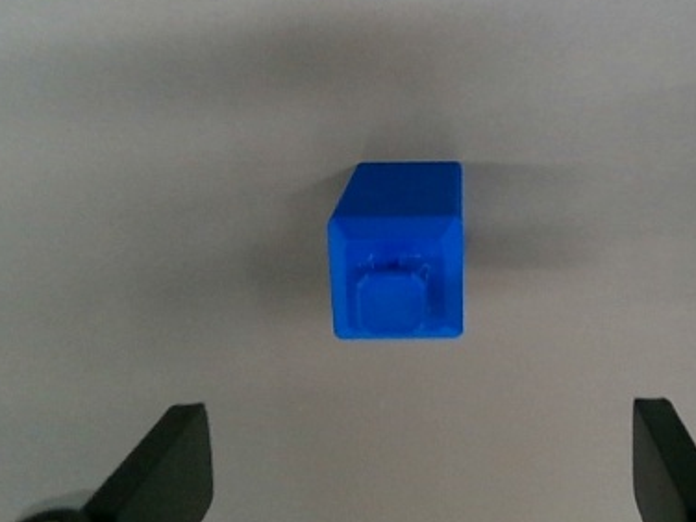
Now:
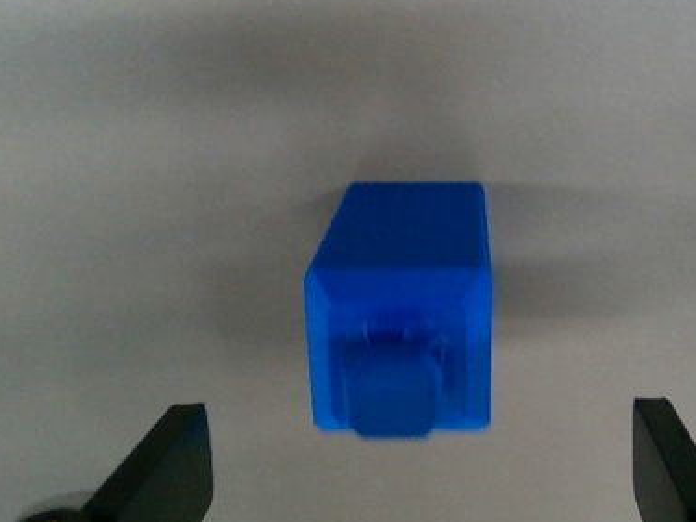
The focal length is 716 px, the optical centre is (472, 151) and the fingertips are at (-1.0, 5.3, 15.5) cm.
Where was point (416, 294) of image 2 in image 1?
[409, 235]
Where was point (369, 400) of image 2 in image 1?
[375, 306]
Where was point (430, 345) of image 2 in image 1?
[418, 270]
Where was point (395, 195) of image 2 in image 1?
[393, 169]
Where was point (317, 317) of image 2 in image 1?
[337, 252]
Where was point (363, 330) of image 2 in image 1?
[370, 261]
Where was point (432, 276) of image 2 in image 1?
[418, 220]
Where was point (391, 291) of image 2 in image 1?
[389, 231]
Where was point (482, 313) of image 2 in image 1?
[456, 252]
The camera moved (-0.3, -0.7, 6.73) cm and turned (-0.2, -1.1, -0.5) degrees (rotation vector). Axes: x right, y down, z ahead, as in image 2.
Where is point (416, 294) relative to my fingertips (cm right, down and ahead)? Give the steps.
In image 1: (409, 235)
Lens distortion: small
Corrected for the turn = (409, 235) rotated by (0.2, 1.1, 0.5) degrees = (422, 232)
Parallax in y = 232 - 294 = -62 px
Pixels from centre = 232 - 151 = 81 px
Depth = (focal length * move down - pixels from centre * move ahead) / parallax = (716 * (-0.7) - 81 * 6.73) / (-62) = (-501.2 - 545.13) / (-62) = -1046.33 / (-62) = 16.9 cm
Right of the camera = (x - centre x) * depth / focal length = (416 - 472) * 16.9 / 716 = -1.3 cm
Down from the camera = (y - centre y) * depth / focal length = (294 - 151) * 16.9 / 716 = 3.4 cm
From the fingertips = (right, down, depth) - fingertips = (-1.3, 3.4, 16.9) - (-1.0, 5.3, 15.5) = (-0.3, -1.9, 1.4) cm
Between the fingers? no
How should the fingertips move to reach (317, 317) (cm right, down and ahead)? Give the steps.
In image 1: (337, 252)
Lens distortion: small
Corrected for the turn = (337, 252) rotated by (0.2, 1.1, 0.5) degrees = (350, 248)
Parallax in y = 248 - 317 = -69 px
Pixels from centre = 248 - 151 = 97 px
Depth = (focal length * move down - pixels from centre * move ahead) / parallax = (716 * (-0.7) - 97 * 6.73) / (-69) = (-501.2 - 652.81) / (-69) = -1154.01 / (-69) = 16.7 cm
Right of the camera = (x - centre x) * depth / focal length = (317 - 472) * 16.7 / 716 = -3.6 cm
Down from the camera = (y - centre y) * depth / focal length = (317 - 151) * 16.7 / 716 = 3.9 cm
From the fingertips = (right, down, depth) - fingertips = (-3.6, 3.9, 16.7) - (-1.0, 5.3, 15.5) = (-2.6, -1.4, 1.2) cm
Between the fingers? maybe
